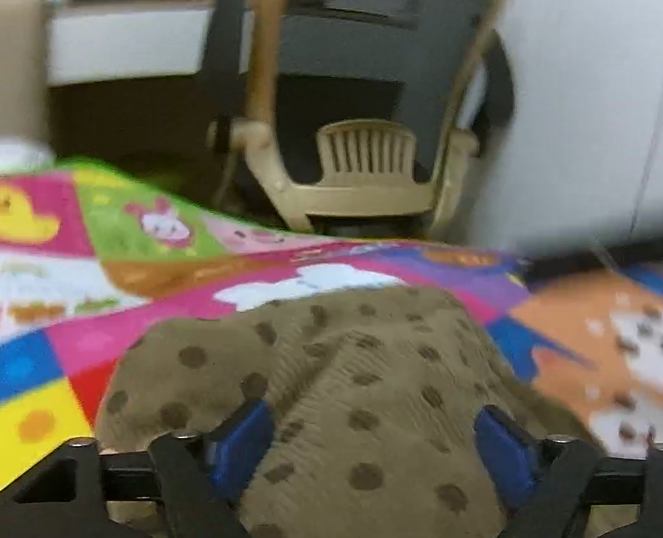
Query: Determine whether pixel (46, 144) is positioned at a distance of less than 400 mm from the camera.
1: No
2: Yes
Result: 1: No
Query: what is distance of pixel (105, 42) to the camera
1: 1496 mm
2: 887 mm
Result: 2: 887 mm
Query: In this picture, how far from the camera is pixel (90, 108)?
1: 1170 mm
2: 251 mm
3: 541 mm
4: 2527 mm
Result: 1: 1170 mm
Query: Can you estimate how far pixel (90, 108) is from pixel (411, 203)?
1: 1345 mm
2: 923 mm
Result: 2: 923 mm
